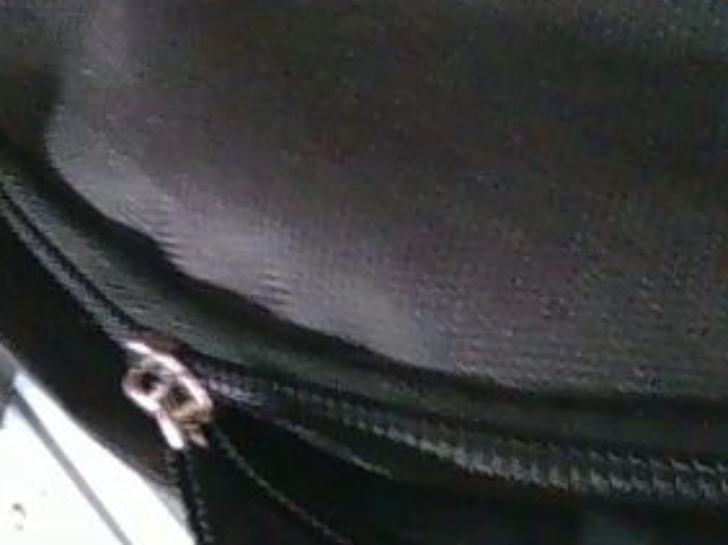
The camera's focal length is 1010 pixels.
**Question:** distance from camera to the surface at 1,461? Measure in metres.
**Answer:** Maybe 0.353 meters.

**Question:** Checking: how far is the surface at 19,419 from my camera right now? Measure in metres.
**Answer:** About 0.341 meters.

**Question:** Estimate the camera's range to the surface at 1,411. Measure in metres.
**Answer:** Depth: 0.344 meters.

